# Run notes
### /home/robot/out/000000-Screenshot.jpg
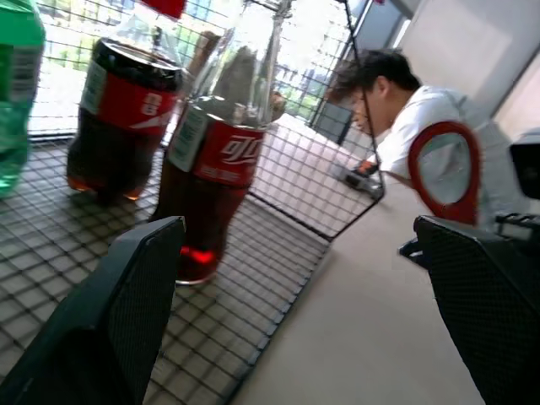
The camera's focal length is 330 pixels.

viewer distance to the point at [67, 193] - 24.7 cm
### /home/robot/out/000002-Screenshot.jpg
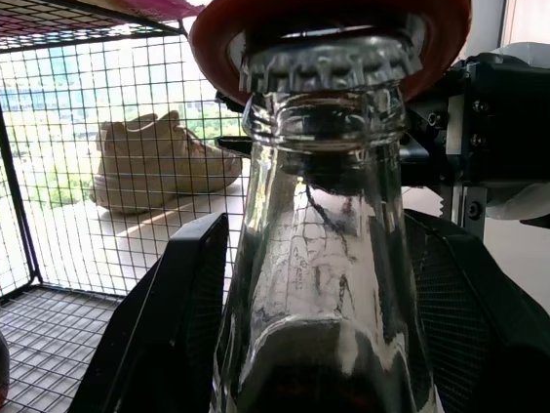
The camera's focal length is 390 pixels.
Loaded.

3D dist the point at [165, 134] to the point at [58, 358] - 32.9 cm
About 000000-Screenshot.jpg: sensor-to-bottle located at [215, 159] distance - 18.5 cm
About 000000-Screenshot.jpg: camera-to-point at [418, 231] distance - 9.9 cm
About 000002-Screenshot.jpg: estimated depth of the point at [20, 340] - 26.9 cm
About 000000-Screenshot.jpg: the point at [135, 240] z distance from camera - 7.3 cm
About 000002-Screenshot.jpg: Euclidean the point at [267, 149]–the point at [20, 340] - 28.2 cm
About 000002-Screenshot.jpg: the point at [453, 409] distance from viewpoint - 6.9 cm
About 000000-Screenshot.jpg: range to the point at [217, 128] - 17.9 cm
